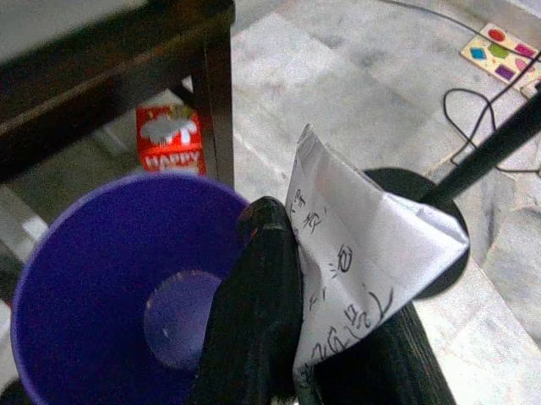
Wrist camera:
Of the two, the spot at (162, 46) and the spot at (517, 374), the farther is the spot at (517, 374).
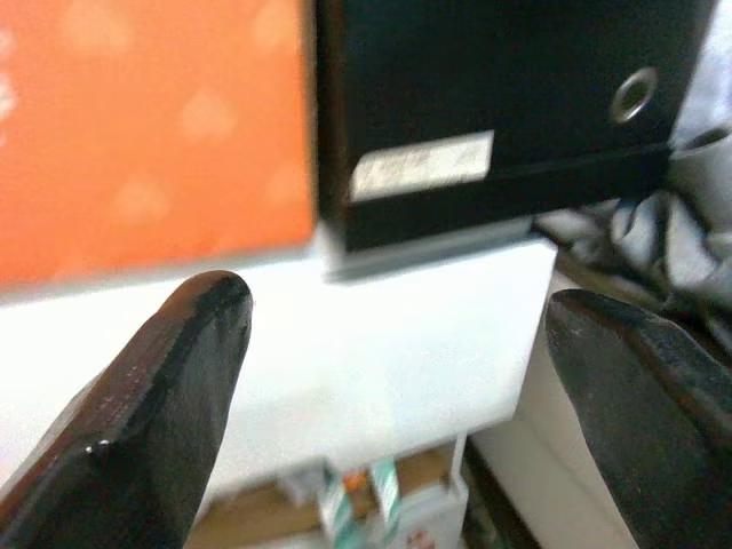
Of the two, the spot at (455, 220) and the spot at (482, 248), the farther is the spot at (482, 248).
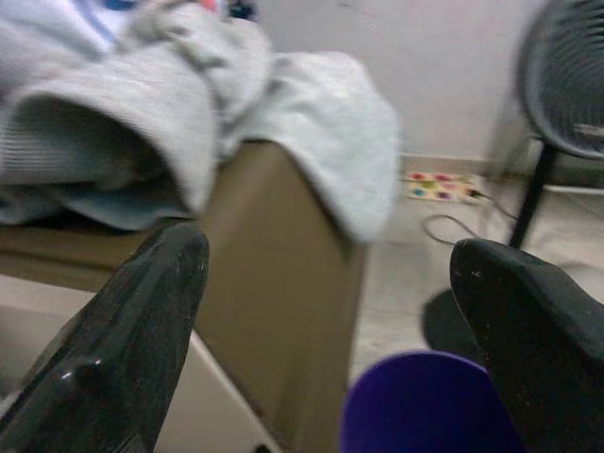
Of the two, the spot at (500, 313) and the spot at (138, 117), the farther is the spot at (138, 117).
